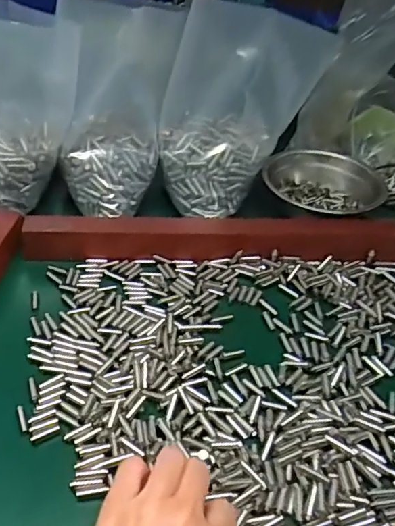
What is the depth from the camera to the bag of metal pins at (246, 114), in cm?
54.4
